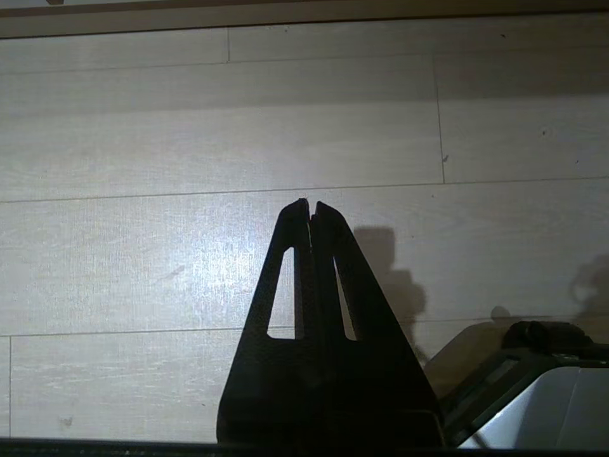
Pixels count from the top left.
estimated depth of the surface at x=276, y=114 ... 61 centimetres
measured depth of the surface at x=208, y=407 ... 57 centimetres
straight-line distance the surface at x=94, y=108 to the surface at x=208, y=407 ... 47 centimetres
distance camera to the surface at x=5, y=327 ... 57 centimetres
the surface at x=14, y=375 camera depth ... 56 centimetres
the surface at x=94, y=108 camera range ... 59 centimetres
